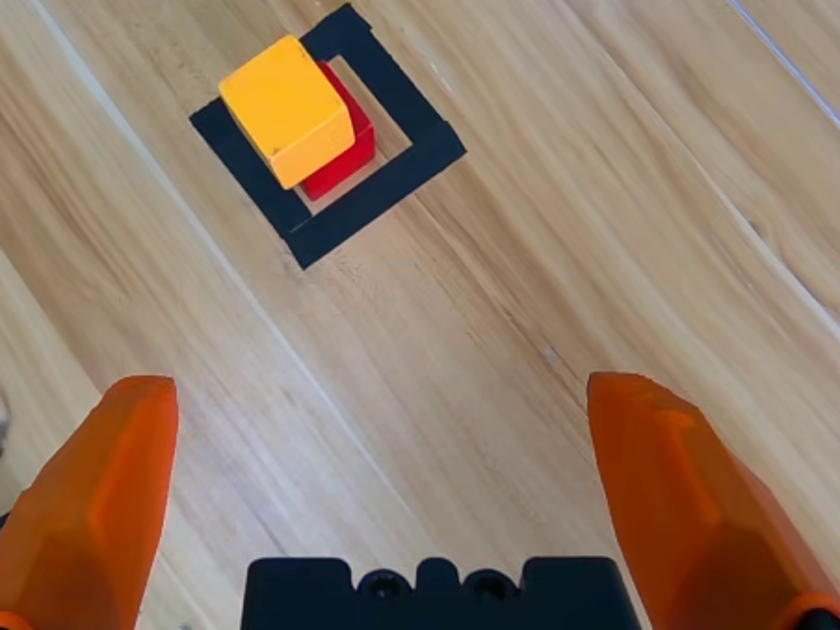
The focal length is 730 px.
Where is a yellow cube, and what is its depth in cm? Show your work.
Pixel: (283, 101)
Edge pixels: (253, 58), (327, 163)
Size in pixels = sqrt((327 - 253)^2 + (163 - 58)^2) = 128 px
Actual size: about 5.2 cm
Distance from the camera = focal length * actual size / size in pixels = 730 * 5.2 / 128 = 29.7 cm
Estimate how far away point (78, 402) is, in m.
0.366
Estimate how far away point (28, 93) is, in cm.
38.4
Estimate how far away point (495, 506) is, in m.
0.350
